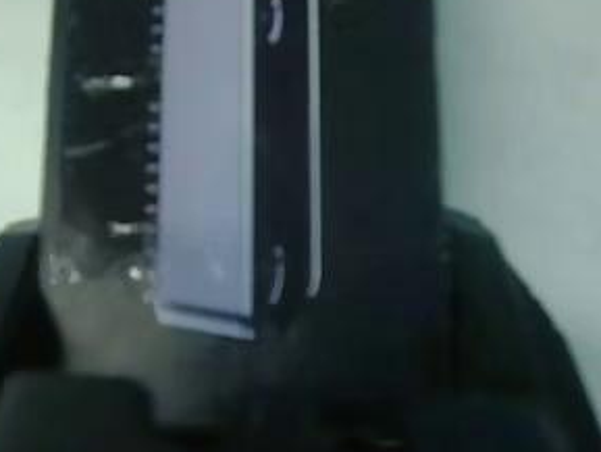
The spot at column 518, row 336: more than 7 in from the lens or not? no
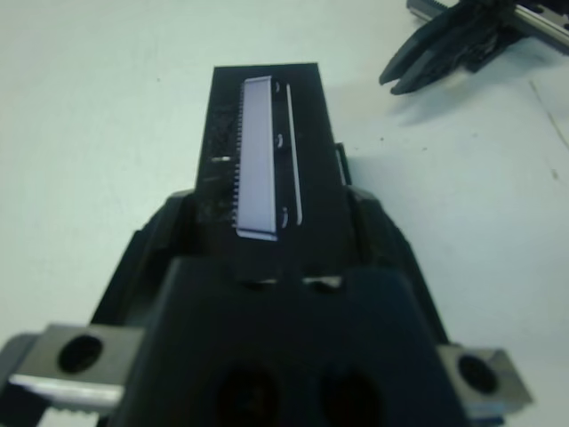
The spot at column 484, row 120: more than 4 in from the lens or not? yes
